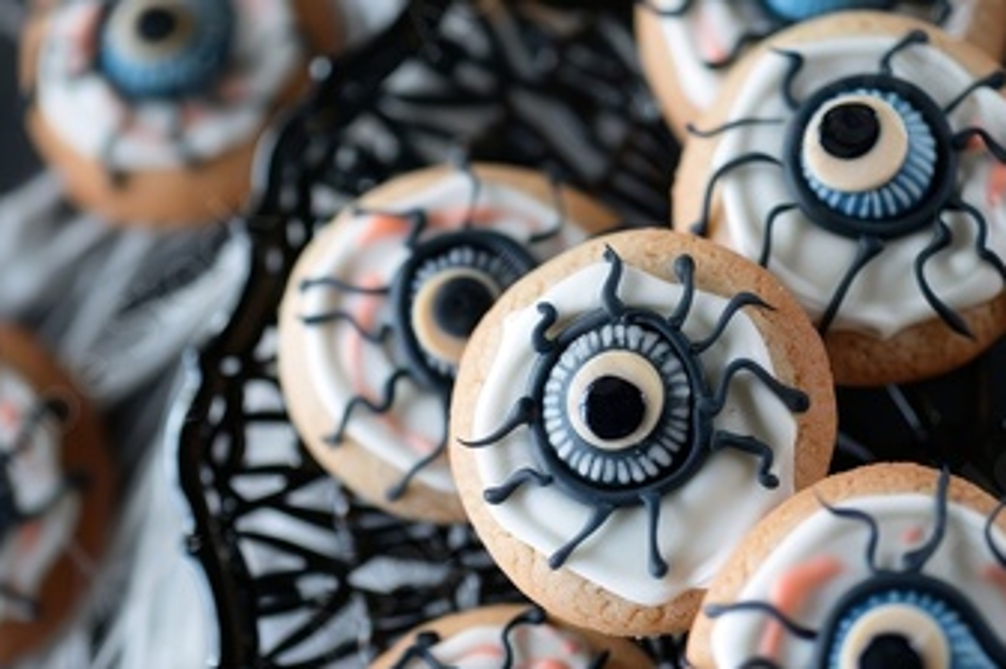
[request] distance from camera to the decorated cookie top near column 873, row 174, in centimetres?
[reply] About 49.3 cm
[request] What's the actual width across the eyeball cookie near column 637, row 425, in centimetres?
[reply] About 6.6 cm
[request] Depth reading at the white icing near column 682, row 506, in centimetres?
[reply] About 48.2 cm
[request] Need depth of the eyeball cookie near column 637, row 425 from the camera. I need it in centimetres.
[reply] About 47.4 cm
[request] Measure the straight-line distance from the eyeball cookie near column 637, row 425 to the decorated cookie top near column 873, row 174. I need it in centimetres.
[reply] About 6.2 cm
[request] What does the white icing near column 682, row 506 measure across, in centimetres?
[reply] About 5.4 cm
